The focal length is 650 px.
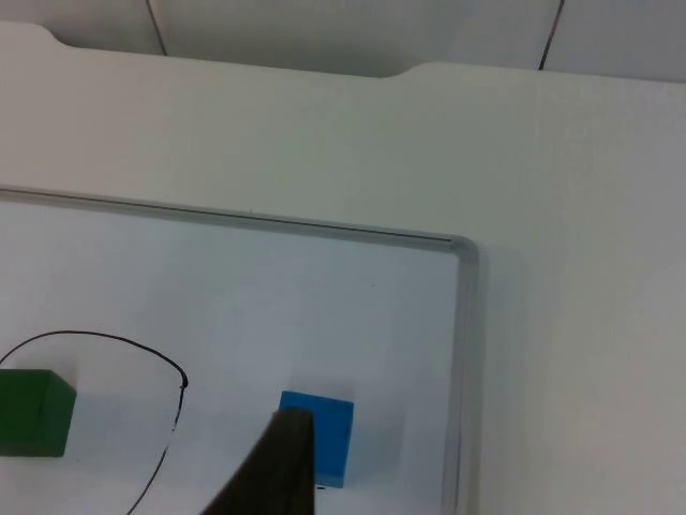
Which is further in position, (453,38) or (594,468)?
(453,38)

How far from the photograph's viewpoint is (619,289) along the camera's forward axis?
1.743ft

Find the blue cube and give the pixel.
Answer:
[319, 435]

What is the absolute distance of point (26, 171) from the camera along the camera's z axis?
60.7cm

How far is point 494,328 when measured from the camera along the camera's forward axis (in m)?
0.52

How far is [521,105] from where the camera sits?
629mm

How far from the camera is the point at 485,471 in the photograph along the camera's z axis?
46.5 centimetres

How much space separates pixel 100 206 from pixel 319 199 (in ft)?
0.64

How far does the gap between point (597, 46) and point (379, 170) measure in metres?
0.23

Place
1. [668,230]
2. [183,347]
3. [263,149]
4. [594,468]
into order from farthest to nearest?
1. [263,149]
2. [668,230]
3. [183,347]
4. [594,468]

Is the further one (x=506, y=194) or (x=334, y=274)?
(x=506, y=194)

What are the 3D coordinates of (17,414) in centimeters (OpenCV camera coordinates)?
(-21.5, 9.2, 43.8)

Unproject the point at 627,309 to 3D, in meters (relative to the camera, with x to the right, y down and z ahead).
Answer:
(0.226, 0.027, 0.522)

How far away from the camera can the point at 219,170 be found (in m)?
0.60

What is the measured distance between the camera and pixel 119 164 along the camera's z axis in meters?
0.61

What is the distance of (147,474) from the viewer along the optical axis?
46.7cm

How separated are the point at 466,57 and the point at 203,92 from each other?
263 millimetres

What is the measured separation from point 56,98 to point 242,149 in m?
0.20
